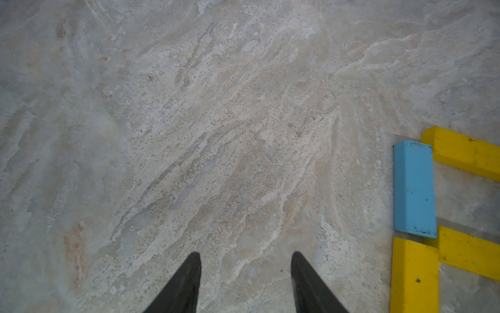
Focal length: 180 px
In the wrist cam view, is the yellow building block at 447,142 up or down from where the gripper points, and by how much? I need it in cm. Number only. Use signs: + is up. 2.0
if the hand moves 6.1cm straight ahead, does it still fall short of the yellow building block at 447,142 Yes
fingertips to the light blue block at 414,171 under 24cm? Yes
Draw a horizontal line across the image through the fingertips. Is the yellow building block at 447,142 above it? Yes
